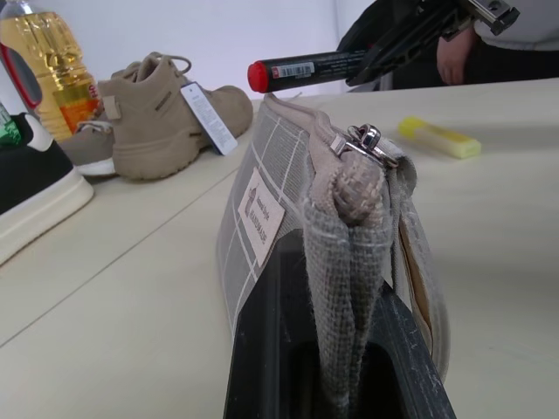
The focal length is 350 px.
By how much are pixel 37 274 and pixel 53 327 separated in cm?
9.1

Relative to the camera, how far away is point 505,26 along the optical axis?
188 millimetres

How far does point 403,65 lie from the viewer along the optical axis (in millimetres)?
221

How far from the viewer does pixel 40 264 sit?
1.034 feet

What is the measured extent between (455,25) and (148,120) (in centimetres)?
33.4

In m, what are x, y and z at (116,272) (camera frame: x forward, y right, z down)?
(0.280, -0.131, 0.051)

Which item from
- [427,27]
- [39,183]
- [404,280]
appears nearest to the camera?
[404,280]

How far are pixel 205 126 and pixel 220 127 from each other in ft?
0.09

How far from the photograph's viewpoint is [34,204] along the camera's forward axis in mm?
359

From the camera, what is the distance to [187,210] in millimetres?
352

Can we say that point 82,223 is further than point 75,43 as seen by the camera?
No

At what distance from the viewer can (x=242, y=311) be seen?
68mm

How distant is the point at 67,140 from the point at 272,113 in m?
0.42

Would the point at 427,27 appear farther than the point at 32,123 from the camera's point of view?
No

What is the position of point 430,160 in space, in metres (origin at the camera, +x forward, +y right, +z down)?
(0.346, 0.152, -0.050)

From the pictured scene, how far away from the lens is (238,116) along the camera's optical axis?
53.1cm

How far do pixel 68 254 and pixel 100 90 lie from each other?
19.8cm

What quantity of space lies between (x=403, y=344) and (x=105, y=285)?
261 mm

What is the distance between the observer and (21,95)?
0.54 metres

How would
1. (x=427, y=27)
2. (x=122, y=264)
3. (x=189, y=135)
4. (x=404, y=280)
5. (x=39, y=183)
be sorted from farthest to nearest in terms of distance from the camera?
1. (x=189, y=135)
2. (x=39, y=183)
3. (x=122, y=264)
4. (x=427, y=27)
5. (x=404, y=280)

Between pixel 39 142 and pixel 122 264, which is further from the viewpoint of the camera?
pixel 39 142

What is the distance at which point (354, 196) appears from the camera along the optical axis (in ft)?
0.20

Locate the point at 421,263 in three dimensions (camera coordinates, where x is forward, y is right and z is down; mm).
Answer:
(93, 38, 14)
